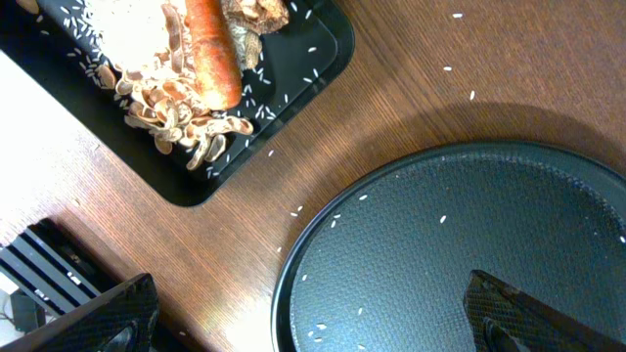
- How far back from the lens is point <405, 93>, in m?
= 0.256
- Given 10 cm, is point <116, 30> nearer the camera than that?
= No.
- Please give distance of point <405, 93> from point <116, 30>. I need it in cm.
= 23.0
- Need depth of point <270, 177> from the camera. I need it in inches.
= 11.0
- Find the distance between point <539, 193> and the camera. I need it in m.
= 0.268
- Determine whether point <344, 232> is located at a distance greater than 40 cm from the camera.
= No.
